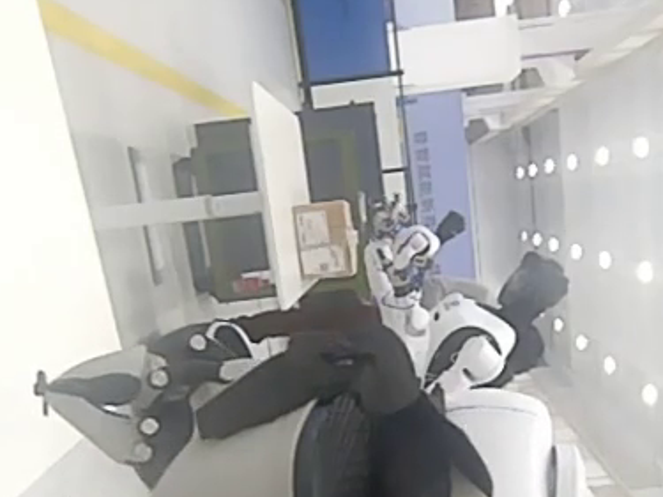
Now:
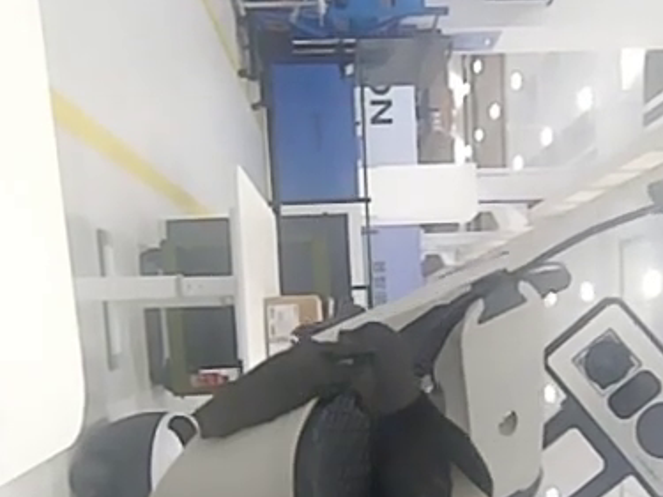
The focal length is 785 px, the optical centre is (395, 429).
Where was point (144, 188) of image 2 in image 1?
[168, 93]
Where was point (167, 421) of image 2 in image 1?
[218, 331]
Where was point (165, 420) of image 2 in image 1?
[216, 329]
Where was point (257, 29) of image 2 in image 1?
out of view
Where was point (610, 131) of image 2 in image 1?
out of view
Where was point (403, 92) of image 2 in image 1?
out of view
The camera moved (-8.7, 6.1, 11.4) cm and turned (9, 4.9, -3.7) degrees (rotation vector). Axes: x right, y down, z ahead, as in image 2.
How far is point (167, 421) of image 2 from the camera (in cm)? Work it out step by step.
In image 1: (218, 331)
Lens distortion: small
With the camera's turn undone = (218, 331) rotated by (-9, -4.9, 3.7) degrees = (150, 440)
Parallax in y = 440 − 421 = 19 px
Pixels from centre = 440 − 429 = 11 px
Depth = (focal length × move down − pixels from centre × move ahead) / parallax = (785 × 6.1 − 11 × 11.4) / 19 = (4788.5 − 125.4) / 19 = 4663.1 / 19 = 245.4 cm
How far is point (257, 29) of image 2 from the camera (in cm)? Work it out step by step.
In image 1: out of view, so can't triangulate
Estimated depth ≈ 583.1 cm
